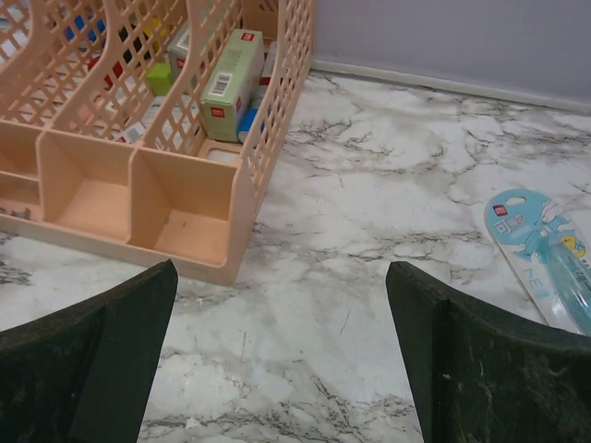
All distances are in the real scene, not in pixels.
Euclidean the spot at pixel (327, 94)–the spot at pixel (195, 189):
0.21 m
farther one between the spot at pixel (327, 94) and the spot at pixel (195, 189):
the spot at pixel (327, 94)
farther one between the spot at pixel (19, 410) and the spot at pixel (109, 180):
the spot at pixel (109, 180)
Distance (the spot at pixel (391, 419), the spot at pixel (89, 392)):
0.24 m
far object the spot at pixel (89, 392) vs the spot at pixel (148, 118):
the spot at pixel (148, 118)
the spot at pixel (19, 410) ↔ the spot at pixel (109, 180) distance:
0.30 m
